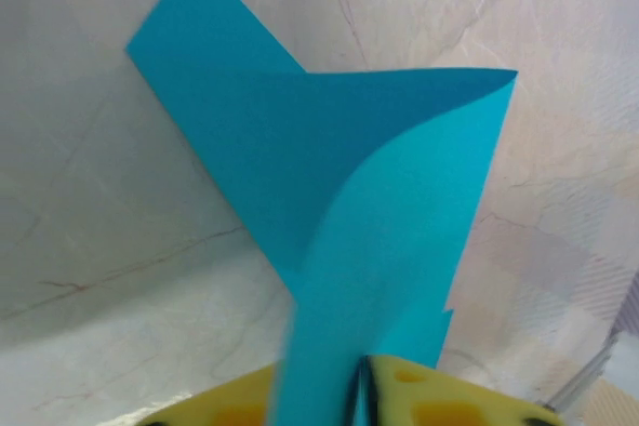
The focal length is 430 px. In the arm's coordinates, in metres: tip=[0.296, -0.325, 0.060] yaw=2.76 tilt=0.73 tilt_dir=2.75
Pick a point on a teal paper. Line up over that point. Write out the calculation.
Teal paper: pixel (265, 121)
Spot straight below the gripper: (246, 293)
Offset right in the picture ≈ -0.002 m
Offset up in the picture ≈ 0.053 m
Picture right, in the arm's axes = (cos(yaw), sin(yaw)) = (cos(2.76), sin(2.76)) = (-0.928, 0.372)
Picture up, in the arm's axes = (-sin(yaw), cos(yaw)) = (-0.372, -0.928)
Move = offset right · picture right + offset up · picture up = -0.002 · (-0.928, 0.372) + 0.053 · (-0.372, -0.928) = (-0.018, -0.050) m
Goal = tip + move = (0.296, -0.325) + (-0.018, -0.050) = (0.278, -0.375) m
Length of the move = √((-0.018)² + (-0.050)²) = 0.053 m
Lined up before the move (within 0.02 m)? 0.053 ≥ 0.02, so no
